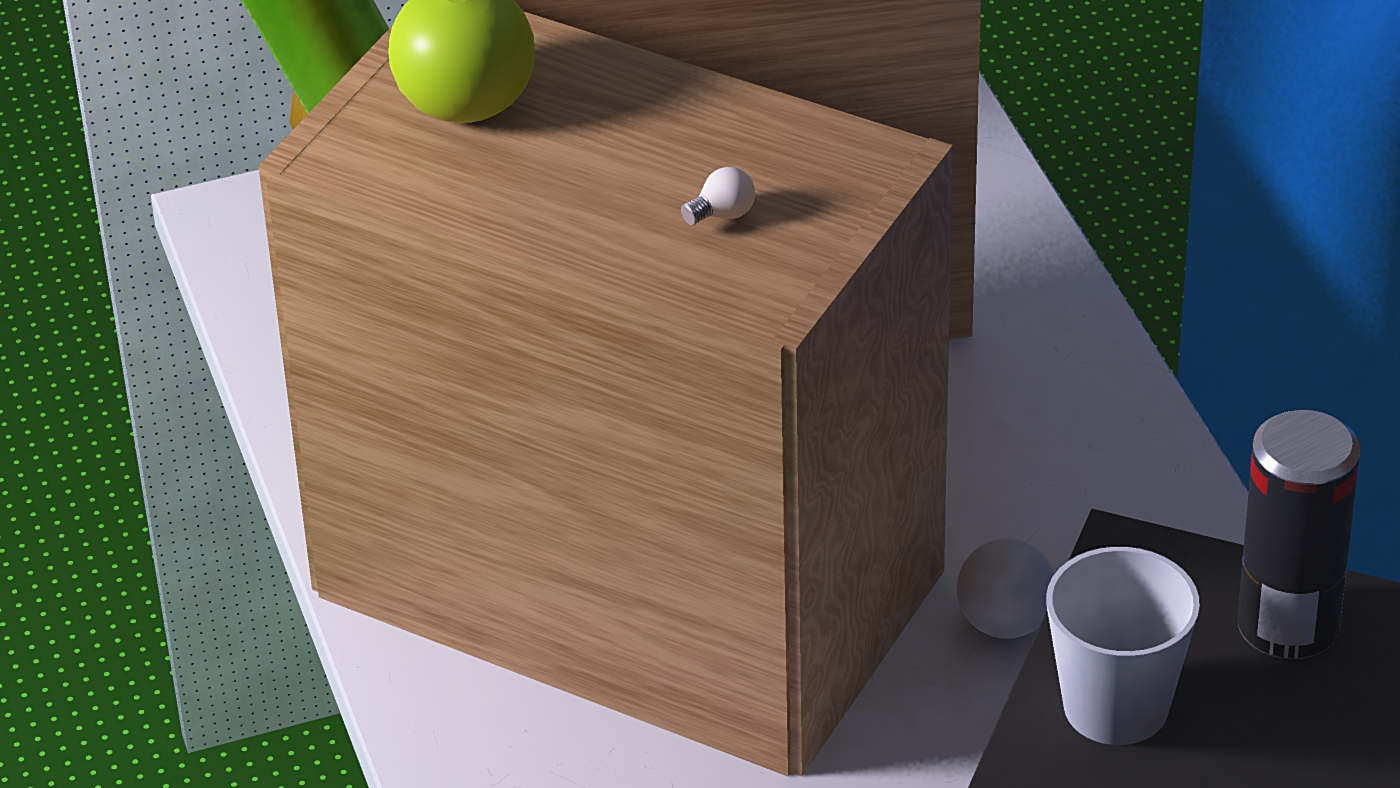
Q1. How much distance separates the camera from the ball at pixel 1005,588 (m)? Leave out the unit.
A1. 2.32

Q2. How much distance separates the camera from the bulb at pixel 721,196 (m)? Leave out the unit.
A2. 2.13

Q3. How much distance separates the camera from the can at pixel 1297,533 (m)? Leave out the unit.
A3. 2.08

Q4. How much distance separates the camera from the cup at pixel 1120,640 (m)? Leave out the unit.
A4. 2.13

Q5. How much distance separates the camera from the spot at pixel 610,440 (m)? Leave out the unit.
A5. 2.18

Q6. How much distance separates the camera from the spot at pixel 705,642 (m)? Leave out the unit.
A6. 2.25

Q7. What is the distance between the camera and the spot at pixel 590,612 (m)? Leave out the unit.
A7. 2.28

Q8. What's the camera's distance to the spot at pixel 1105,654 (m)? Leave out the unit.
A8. 2.05

